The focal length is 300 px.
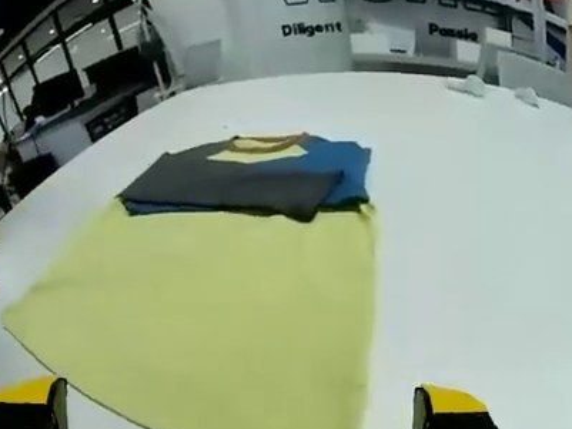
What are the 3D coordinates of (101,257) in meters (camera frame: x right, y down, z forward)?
(-0.202, 0.044, 0.287)

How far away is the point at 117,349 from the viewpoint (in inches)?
7.42

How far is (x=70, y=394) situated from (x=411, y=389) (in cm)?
24.0

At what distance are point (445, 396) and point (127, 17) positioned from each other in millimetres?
4112

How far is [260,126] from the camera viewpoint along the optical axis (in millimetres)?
565

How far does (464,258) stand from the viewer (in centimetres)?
23.0

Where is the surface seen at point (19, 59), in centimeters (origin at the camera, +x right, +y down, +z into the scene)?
(-416.7, -283.7, 301.6)

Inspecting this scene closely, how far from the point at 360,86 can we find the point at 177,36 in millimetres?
2110

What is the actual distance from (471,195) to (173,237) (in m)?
0.34

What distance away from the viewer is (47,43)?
2898mm

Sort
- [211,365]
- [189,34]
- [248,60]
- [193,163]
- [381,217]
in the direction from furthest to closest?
1. [248,60]
2. [189,34]
3. [193,163]
4. [381,217]
5. [211,365]

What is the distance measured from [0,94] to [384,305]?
659.7 centimetres

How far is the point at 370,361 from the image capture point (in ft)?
0.56

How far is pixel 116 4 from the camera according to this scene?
262.6cm

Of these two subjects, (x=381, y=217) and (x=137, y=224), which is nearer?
(x=381, y=217)

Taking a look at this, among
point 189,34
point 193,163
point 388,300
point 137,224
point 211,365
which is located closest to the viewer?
point 211,365

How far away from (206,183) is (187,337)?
0.23 meters

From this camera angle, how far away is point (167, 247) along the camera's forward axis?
0.29 m

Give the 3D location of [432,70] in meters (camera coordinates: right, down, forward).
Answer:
(1.267, -1.217, 2.113)

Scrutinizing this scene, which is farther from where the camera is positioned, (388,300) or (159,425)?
(388,300)

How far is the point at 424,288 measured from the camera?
21.1 centimetres

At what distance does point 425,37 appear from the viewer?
6.826ft

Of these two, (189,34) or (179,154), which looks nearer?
(179,154)
